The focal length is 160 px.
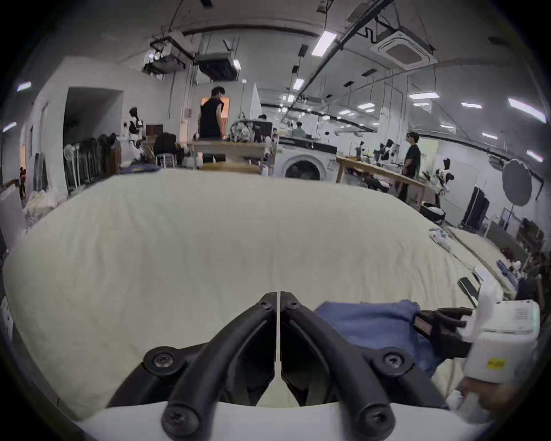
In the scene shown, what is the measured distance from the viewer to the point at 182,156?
296.3cm

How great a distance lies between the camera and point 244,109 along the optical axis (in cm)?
506.1

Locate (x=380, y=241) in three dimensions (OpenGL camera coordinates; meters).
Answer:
(0.328, -0.063, -0.443)

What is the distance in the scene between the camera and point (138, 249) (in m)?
0.254

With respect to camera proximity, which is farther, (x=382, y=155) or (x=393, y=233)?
(x=382, y=155)

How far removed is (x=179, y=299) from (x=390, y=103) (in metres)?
7.796

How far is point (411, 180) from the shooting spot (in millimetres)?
1548

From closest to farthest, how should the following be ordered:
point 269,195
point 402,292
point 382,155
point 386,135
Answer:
point 402,292, point 269,195, point 382,155, point 386,135

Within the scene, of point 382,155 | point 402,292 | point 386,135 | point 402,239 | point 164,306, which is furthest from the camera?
point 386,135

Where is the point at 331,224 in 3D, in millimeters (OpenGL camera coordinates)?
(176, -10, -499)

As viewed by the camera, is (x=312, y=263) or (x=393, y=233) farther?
(x=393, y=233)

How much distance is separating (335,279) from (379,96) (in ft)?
27.488

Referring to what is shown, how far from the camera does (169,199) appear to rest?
476 millimetres

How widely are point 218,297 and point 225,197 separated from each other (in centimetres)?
40.6

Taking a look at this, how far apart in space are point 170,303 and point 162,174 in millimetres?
801

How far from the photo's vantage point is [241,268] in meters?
0.284

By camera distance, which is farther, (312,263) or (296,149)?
(296,149)

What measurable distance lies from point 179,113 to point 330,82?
7.418m

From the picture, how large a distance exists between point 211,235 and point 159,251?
0.395ft

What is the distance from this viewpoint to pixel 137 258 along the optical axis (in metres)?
0.234

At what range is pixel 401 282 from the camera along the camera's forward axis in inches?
11.49

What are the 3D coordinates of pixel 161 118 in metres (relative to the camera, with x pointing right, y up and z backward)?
(-3.976, 3.582, -4.030)

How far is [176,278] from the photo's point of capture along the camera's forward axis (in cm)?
22.9
